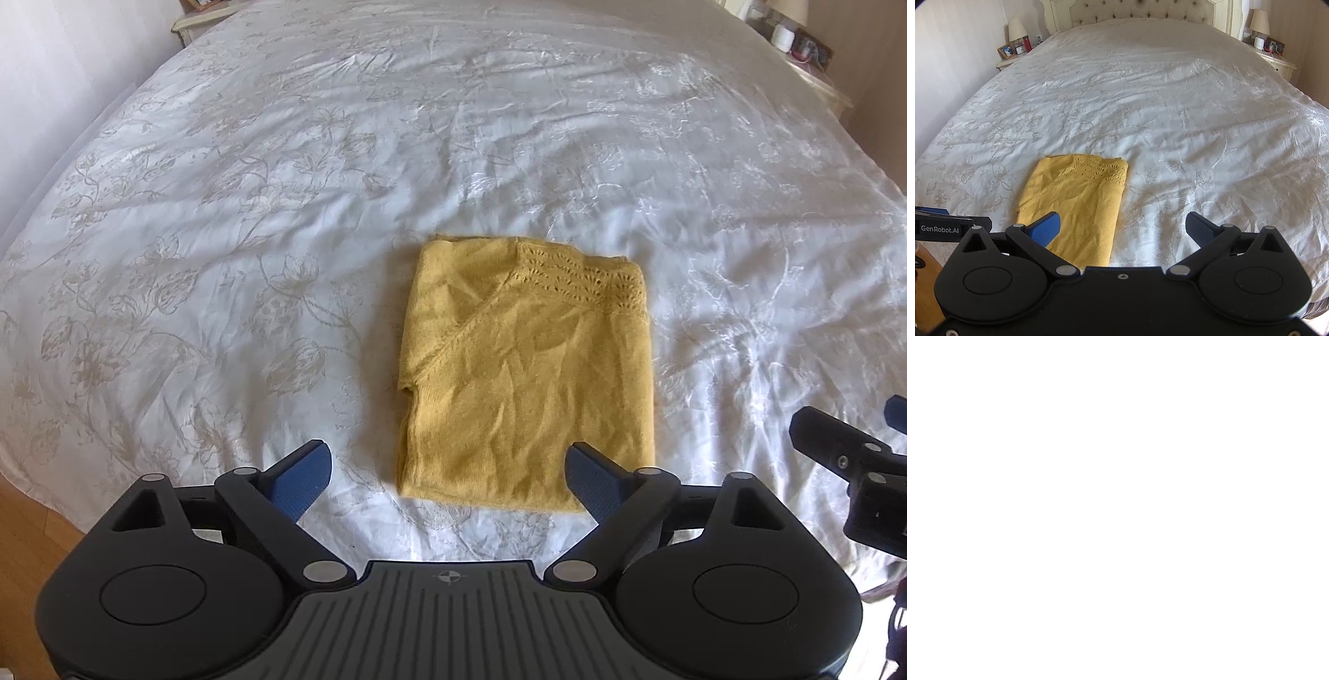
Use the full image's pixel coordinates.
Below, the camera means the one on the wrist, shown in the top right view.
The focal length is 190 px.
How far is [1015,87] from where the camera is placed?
2.475ft

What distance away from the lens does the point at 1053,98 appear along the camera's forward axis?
0.625 meters

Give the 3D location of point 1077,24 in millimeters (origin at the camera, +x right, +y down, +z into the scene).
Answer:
(-424, -1319, 1321)

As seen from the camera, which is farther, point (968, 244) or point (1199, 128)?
point (1199, 128)

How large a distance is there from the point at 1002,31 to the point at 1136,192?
2090 mm

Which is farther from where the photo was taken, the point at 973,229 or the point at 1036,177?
the point at 1036,177

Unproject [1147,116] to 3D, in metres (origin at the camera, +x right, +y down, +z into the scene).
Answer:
(0.062, -0.150, 0.511)

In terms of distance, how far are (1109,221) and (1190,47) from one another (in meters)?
1.060

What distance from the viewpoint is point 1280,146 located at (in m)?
0.352

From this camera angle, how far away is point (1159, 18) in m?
1.204

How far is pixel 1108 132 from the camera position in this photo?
480 mm

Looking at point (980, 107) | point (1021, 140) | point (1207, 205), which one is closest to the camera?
point (1207, 205)

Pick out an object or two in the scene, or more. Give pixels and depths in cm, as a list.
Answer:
- tufted headboard (1143, 13): 122.0 cm

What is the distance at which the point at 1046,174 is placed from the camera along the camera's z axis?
1.363 feet

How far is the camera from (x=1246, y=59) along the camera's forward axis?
0.784 m

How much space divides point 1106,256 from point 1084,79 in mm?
664

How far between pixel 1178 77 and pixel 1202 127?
313 millimetres

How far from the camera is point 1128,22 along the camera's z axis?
3.864 ft
